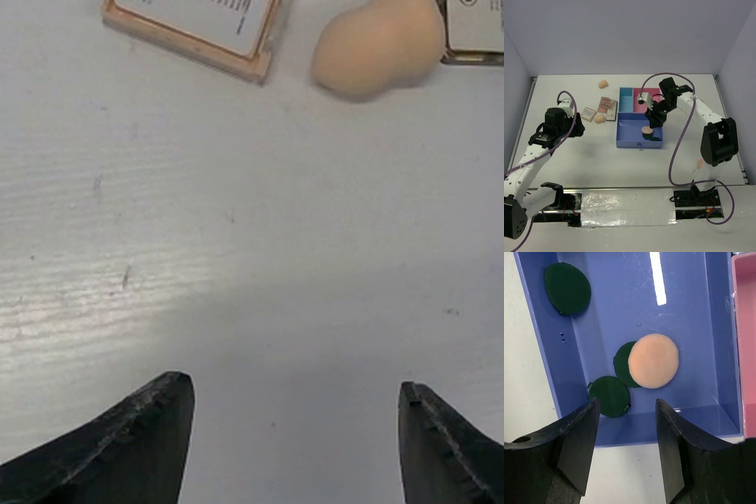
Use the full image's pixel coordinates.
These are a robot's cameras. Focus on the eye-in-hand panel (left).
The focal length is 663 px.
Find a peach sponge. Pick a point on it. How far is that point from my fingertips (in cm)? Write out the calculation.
Where the fingertips would meet: at (290, 394), depth ≈ 14.9 cm
Peach sponge: at (380, 37), depth ≈ 26.0 cm
Ahead = object depth - fingertip depth = 26.0 - 14.9 = 11.1 cm
Right of the fingertips ≈ 3.1 cm
Down from the fingertips ≈ -12.8 cm
Total distance = √(ahead² + right² + down²) = √(11.1² + 3.1² + (-12.8)²) = 17.2 cm
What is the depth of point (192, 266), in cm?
27.8
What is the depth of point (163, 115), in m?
0.275
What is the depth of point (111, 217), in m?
0.271
